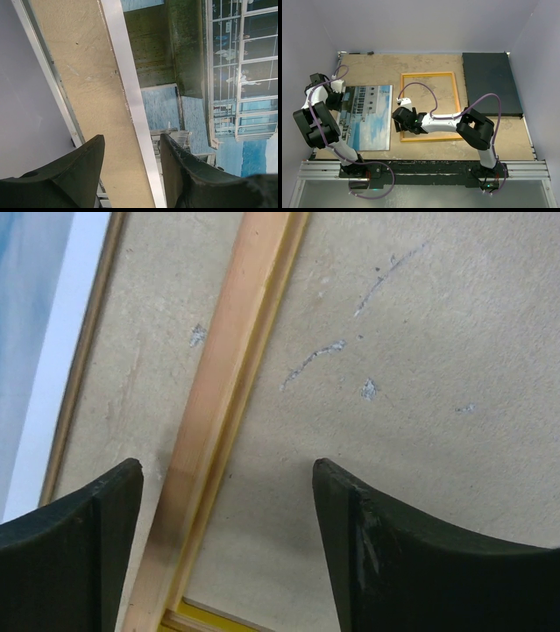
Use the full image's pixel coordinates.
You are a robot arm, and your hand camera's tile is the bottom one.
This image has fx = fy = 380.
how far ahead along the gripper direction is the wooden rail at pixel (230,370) The wooden rail at pixel (230,370): 2.3 centimetres.
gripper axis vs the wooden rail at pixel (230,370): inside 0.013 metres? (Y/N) N
